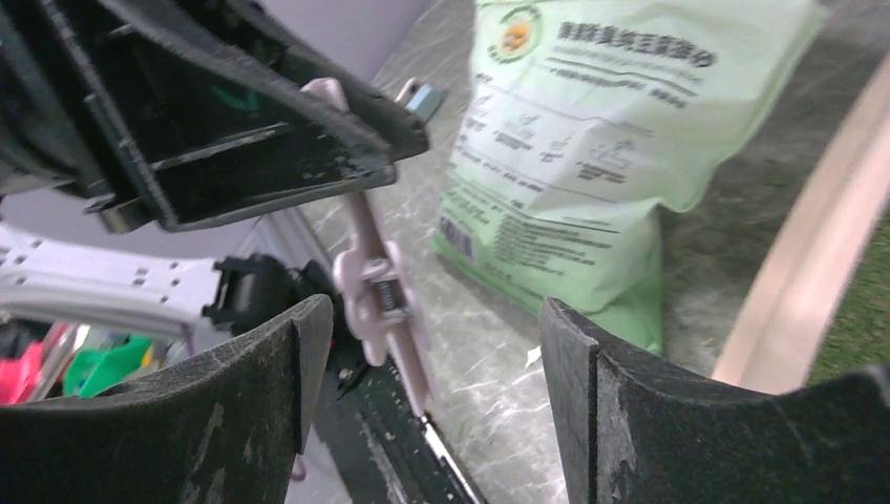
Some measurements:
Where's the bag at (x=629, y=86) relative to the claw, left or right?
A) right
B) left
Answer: A)
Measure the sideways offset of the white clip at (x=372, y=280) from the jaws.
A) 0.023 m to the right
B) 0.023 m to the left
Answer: B)
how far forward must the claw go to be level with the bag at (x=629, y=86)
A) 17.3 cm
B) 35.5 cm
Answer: A)
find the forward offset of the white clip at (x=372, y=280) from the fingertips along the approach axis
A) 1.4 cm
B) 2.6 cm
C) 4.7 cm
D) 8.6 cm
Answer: A)
